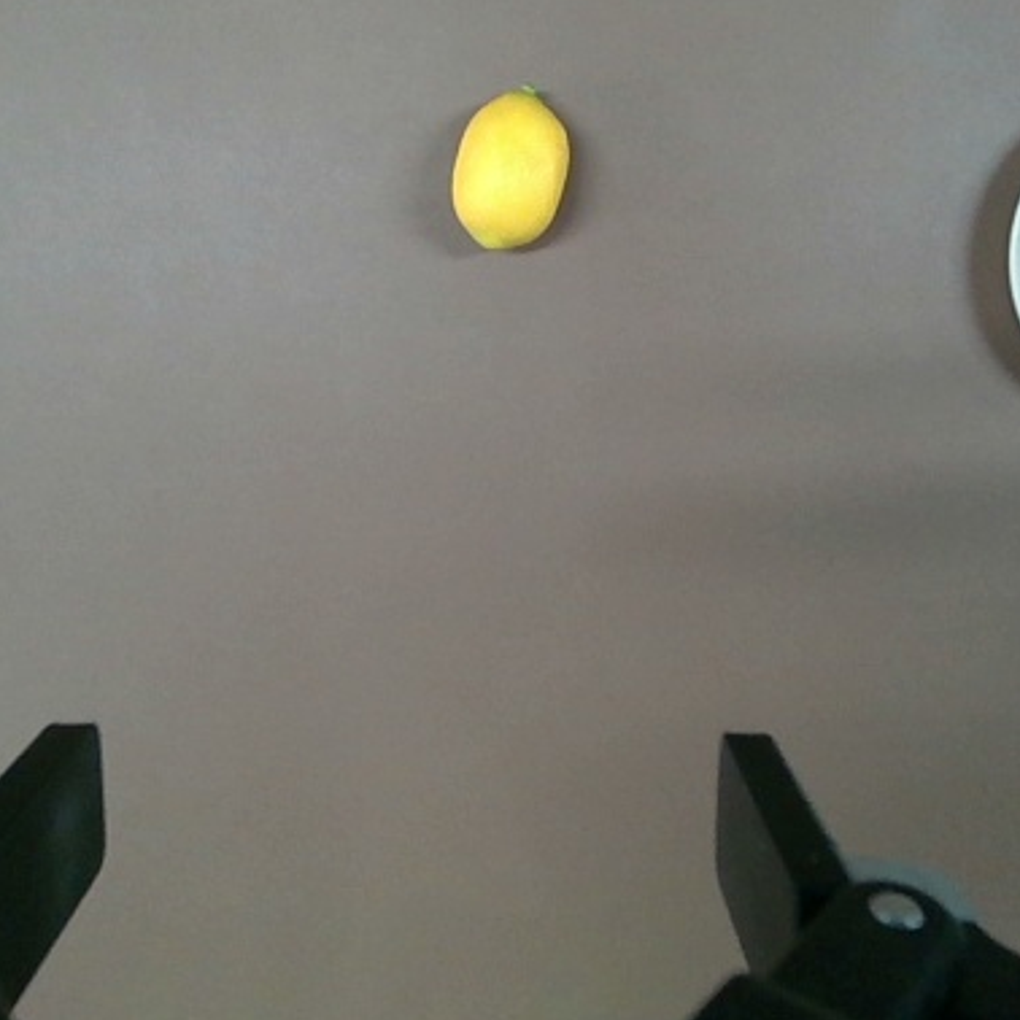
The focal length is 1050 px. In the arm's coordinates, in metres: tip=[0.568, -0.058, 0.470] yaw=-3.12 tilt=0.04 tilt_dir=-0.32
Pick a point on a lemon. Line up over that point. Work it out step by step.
Lemon: at (514, 155)
Spot straight below the gripper: (491, 433)
Gap right in the picture ≈ 0.017 m
Gap up in the picture ≈ 0.158 m
Picture right, in the arm's axes = (cos(yaw), sin(yaw)) = (cos(-3.12), sin(-3.12)) = (-1.000, -0.022)
Picture up, in the arm's axes = (-sin(yaw), cos(yaw)) = (0.022, -1.000)
Move = gap right × picture right + gap up × picture up = 0.017 × (-1.000, -0.022) + 0.158 × (0.022, -1.000) = (-0.014, -0.158) m
New position = tip + move = (0.568, -0.058) + (-0.014, -0.158) = (0.554, -0.216) m
Length of the move = √((-0.014)² + (-0.158)²) = 0.159 m
Lined up to begin with (within 0.02 m)? 0.159 ≥ 0.02, so no
